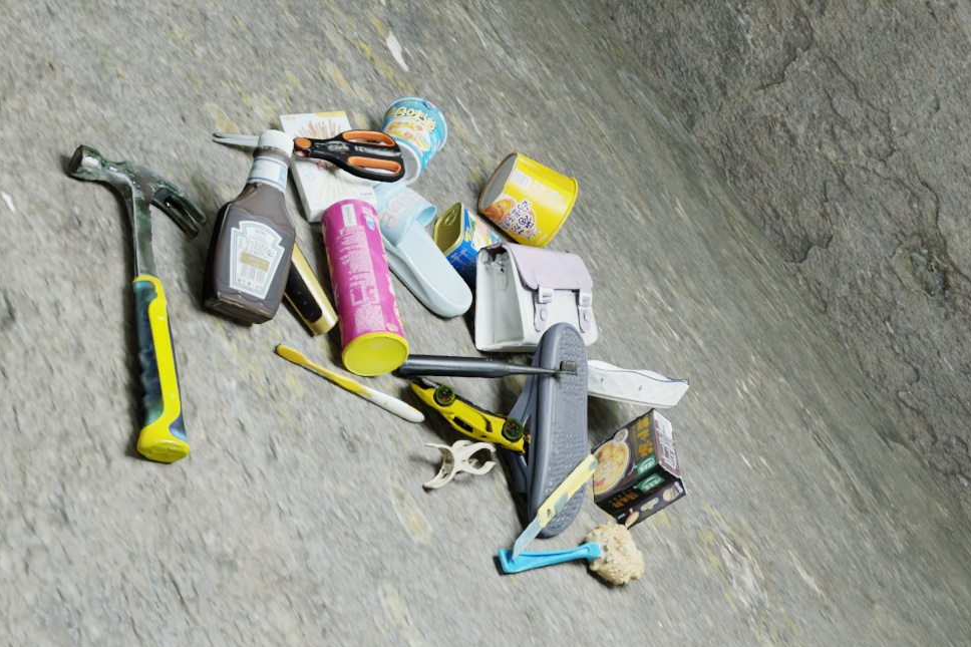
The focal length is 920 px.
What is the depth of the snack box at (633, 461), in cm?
122.0
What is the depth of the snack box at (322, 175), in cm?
113.7
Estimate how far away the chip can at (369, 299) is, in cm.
104.1
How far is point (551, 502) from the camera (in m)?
1.04
